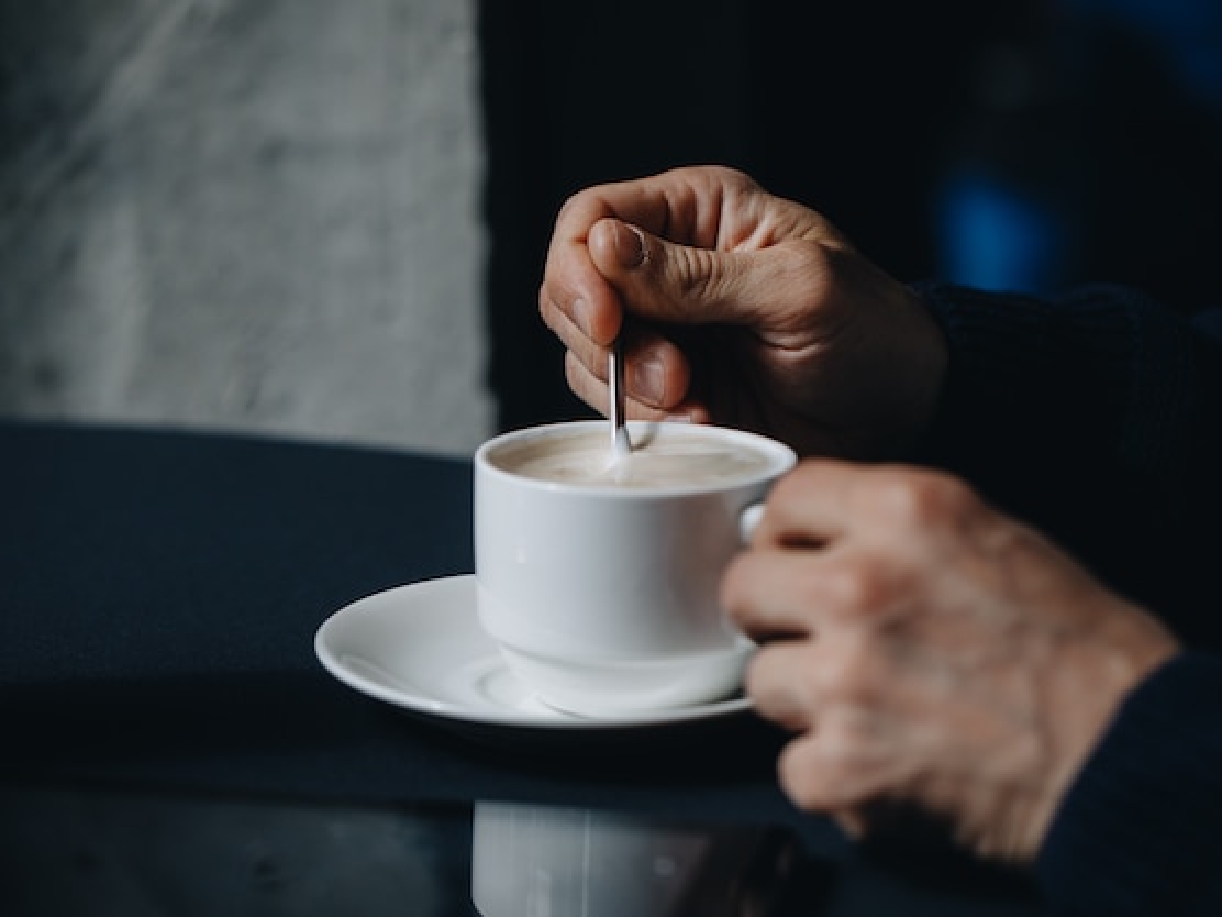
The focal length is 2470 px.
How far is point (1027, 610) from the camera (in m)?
0.586
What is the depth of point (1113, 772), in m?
0.564
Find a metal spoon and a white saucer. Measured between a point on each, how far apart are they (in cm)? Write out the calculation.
Metal spoon: at (616, 403), depth ≈ 71.4 cm
White saucer: at (456, 665), depth ≈ 70.3 cm
Difference across the image ≈ 8.7 cm
Depth difference = 71.4 − 70.3 = 1.1 cm
Distance = √(difference across the image² + depth difference²) = √(8.7² + 1.1²) = 8.8 cm
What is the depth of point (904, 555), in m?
0.592
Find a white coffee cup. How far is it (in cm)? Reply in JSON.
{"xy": [616, 559], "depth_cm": 63.6}
